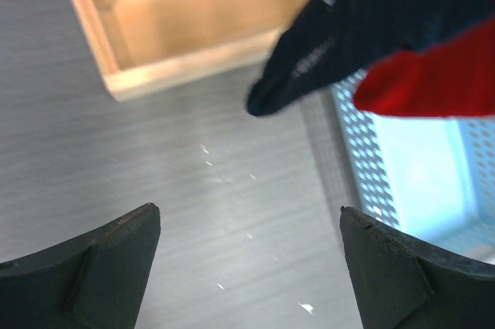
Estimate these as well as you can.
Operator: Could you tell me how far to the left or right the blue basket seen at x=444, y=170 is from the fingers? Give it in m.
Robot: Around 0.282 m right.
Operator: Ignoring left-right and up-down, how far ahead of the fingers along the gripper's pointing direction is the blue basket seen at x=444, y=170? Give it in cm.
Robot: Estimated 20.4 cm.
